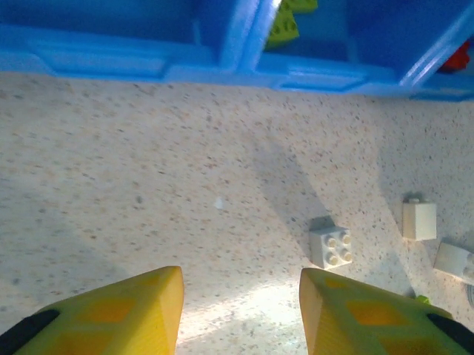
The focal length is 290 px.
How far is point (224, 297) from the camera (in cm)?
24.3
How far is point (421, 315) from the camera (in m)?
0.061
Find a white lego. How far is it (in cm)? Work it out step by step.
Pixel: (329, 243)
Edge pixels: (310, 249), (351, 246)
Apparent size = √((351 − 310)² + (249 − 246)²) = 41 px
True size ≈ 3.7 cm
Depth = focal length × true size ÷ apparent size = 290 × 3.7 ÷ 41 = 26.2 cm
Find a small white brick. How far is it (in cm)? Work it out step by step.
Pixel: (418, 214)
Edge pixels: (419, 202), (419, 240)
Apparent size = 240 − 202 = 38 px
True size ≈ 4.0 cm
Depth = focal length × true size ÷ apparent size = 290 × 4.0 ÷ 38 = 30.5 cm
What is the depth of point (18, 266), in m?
0.193
